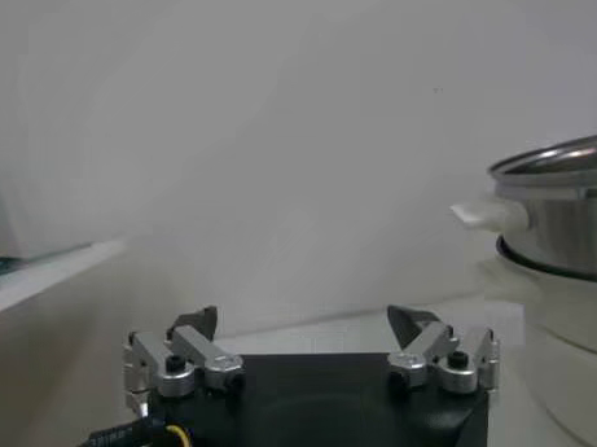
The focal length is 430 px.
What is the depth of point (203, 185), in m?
0.715
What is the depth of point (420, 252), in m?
0.677
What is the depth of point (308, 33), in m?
0.656
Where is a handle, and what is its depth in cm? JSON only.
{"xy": [494, 214], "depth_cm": 33.5}
